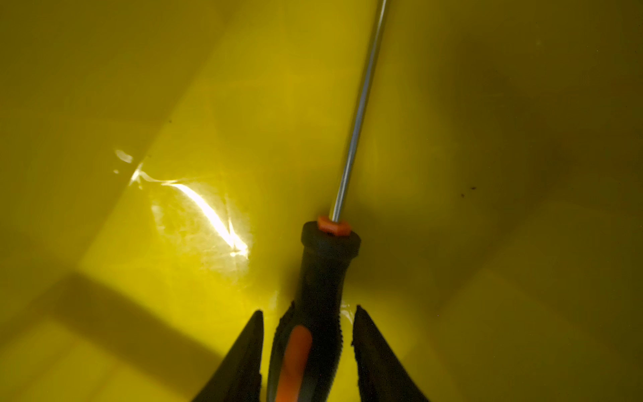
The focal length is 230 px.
Need depth of the point at [317, 148] from the camera.
A: 0.042 m
B: 0.101 m
C: 0.065 m
Answer: B
In terms of distance to the camera, which is greater: the point at [309, 15] or the point at [224, 376]?
A: the point at [309, 15]
B: the point at [224, 376]
Answer: A
The point at [317, 148] from the point at [224, 376], distance?
A: 0.081 m
B: 0.043 m
C: 0.155 m
D: 0.297 m
Answer: A
